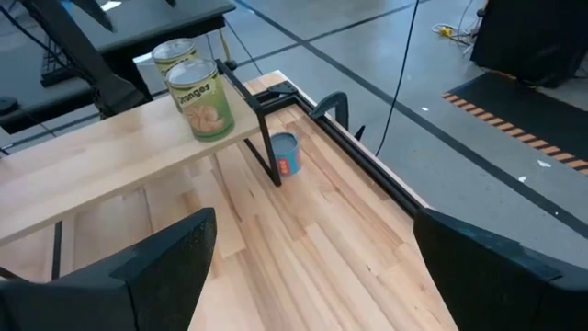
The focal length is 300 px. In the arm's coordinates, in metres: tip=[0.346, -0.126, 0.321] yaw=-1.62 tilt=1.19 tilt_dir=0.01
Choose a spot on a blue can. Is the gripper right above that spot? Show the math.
Blue can: at (286, 154)
Going straight down, the gripper lands: below the picture
Error right in the picture ≈ -0.056 m
Error up in the picture ≈ 0.347 m
Picture right, in the arm's axes = (cos(yaw), sin(yaw)) = (cos(-1.62), sin(-1.62)) = (-0.049, -0.999)
Picture up, in the arm's axes = (-sin(yaw), cos(yaw)) = (0.999, -0.049)
Move = error right × picture right + error up × picture up = -0.056 × (-0.049, -0.999) + 0.347 × (0.999, -0.049) = (0.349, 0.039) m
Target = tip + move = (0.346, -0.126) + (0.349, 0.039) = (0.695, -0.087) m
Distance to move = √(0.349² + 0.039²) = 0.351 m
Lined up (within 0.02 m)? 0.351 ≥ 0.02, so no
